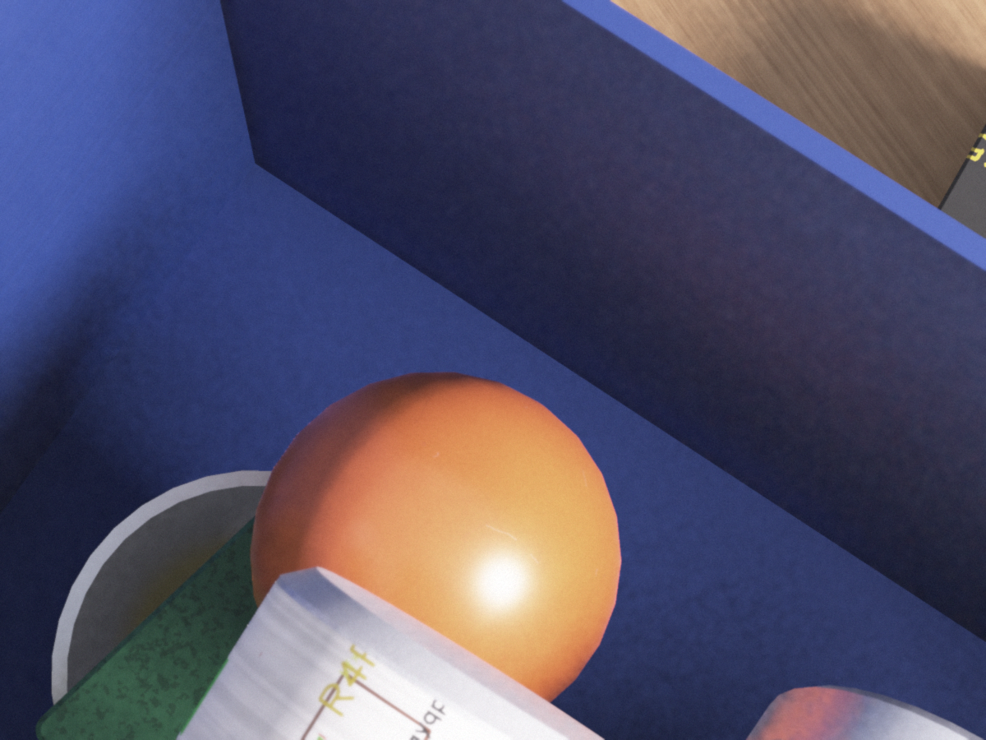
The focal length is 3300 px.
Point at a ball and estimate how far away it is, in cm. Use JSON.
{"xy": [453, 520], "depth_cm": 56.4}
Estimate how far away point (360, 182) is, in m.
0.69
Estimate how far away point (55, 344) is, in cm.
67.1
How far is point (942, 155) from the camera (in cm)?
73.5
